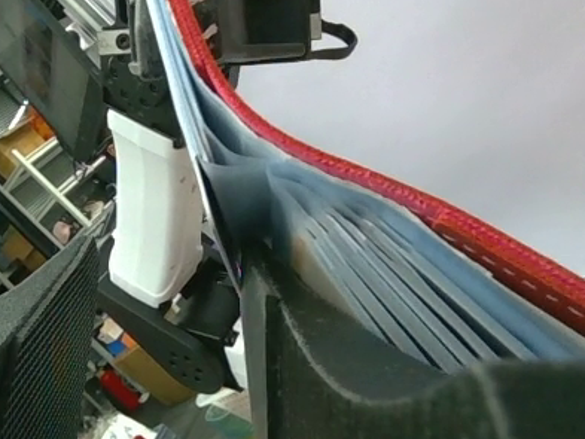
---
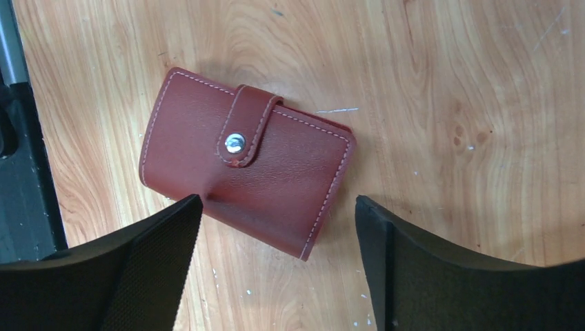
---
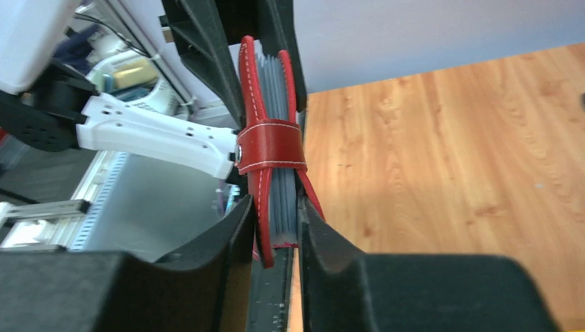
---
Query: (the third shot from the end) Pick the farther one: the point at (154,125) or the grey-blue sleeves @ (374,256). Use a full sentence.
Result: Checking the point at (154,125) against the grey-blue sleeves @ (374,256), the farther from the camera turns out to be the point at (154,125).
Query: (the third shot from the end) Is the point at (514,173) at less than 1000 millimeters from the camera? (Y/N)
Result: Y
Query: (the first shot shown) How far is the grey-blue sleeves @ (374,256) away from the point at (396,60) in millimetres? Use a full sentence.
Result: Measured in 3D, the distance from the grey-blue sleeves @ (374,256) to the point at (396,60) is 560 millimeters.
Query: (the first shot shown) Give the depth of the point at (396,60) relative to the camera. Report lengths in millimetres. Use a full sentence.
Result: The point at (396,60) sits 642 millimeters from the camera.
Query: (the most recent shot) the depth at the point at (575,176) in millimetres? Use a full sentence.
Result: From the lens, the point at (575,176) is about 406 millimeters away.
